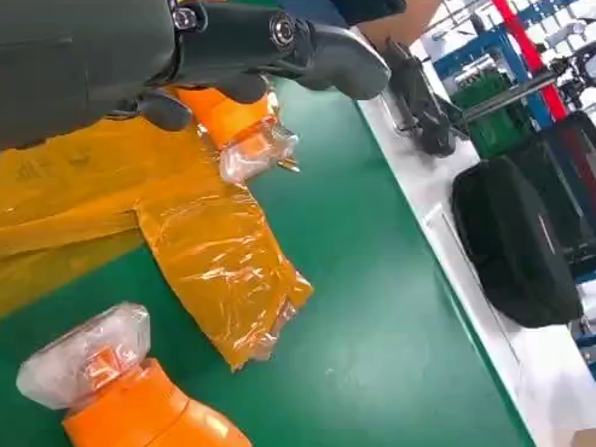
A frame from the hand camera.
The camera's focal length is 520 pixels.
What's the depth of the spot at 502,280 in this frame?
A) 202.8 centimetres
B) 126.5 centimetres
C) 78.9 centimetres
C
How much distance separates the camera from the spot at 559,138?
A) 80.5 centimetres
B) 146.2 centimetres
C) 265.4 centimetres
B
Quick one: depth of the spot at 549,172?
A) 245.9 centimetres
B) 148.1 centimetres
B
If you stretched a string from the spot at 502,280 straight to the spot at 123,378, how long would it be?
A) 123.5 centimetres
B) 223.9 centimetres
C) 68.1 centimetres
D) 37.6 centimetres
C
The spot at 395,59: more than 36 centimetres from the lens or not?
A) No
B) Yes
B
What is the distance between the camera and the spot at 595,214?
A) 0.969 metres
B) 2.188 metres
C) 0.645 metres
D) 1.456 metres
D
